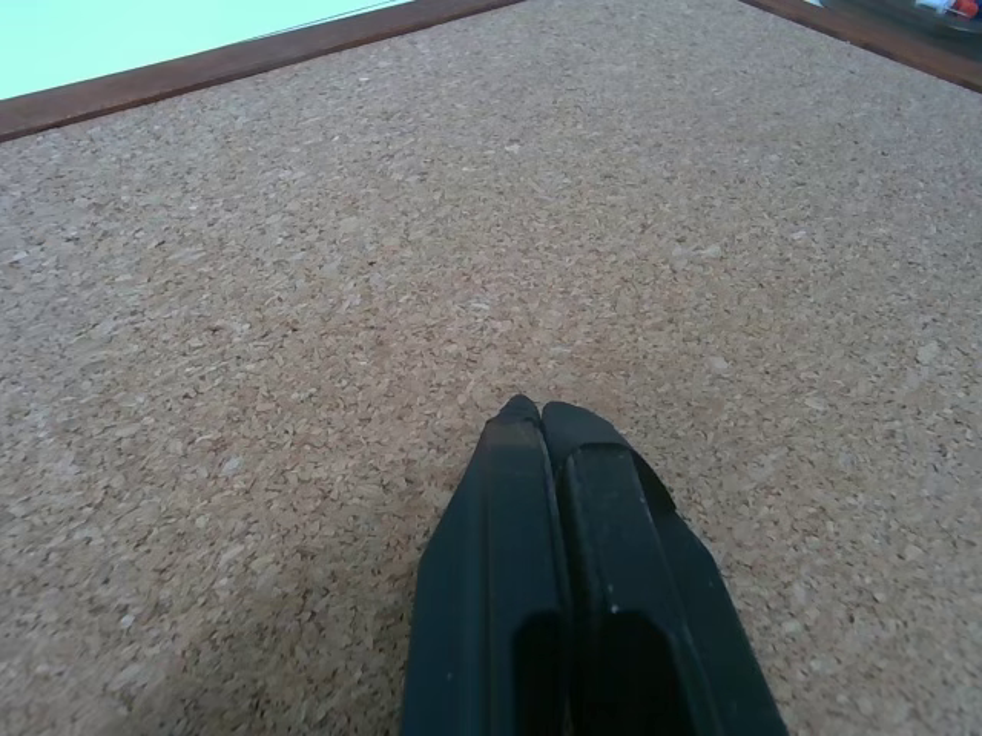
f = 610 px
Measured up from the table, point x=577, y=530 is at 0.027 metres.
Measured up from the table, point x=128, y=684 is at 0.000 metres.
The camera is 0.089 metres above the table.
